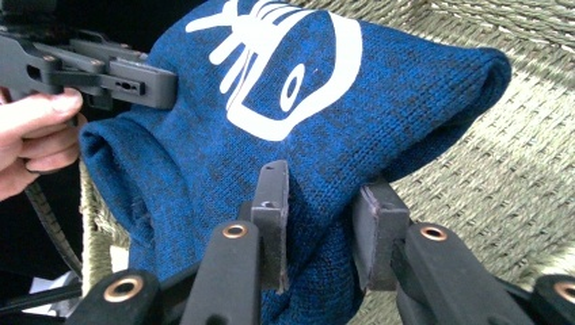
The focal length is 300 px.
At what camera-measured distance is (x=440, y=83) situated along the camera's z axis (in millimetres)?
77

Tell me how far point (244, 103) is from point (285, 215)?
8.5 cm

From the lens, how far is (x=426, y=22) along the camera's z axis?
333 millimetres

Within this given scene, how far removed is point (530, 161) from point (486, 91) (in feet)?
0.582

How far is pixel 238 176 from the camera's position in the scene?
0.410 feet

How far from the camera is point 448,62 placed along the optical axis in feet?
0.252

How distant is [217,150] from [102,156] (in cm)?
9.8

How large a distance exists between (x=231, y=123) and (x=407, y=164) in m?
0.086

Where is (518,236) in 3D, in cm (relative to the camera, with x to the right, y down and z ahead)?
(15.1, 4.8, 19.0)

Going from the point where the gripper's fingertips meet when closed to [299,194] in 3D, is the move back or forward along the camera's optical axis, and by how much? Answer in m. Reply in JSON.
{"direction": "back", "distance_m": 0.021}

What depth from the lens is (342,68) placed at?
3.79 inches

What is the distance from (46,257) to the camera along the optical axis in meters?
0.993

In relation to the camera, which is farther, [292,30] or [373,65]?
[292,30]

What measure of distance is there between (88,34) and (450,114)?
268 mm

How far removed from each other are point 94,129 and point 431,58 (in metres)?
0.198

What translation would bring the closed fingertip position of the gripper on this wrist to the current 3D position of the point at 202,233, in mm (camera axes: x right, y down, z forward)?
(-47, 24, 21)

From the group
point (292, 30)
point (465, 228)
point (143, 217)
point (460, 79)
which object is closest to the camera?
point (460, 79)

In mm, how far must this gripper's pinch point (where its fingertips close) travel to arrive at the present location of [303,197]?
23

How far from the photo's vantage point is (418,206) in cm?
22.8

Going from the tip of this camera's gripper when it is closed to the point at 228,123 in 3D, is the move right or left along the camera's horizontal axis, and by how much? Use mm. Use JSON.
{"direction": "left", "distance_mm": 38}

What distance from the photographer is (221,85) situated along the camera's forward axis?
0.549 ft

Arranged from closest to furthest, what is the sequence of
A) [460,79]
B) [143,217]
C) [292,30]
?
[460,79]
[292,30]
[143,217]

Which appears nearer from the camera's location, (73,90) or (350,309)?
(350,309)

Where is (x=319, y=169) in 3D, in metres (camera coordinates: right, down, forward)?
(0.010, 0.002, 0.089)

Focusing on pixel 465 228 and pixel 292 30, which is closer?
pixel 292 30

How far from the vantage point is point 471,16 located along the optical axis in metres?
0.298

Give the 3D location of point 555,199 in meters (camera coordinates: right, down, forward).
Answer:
(0.177, 0.024, 0.193)
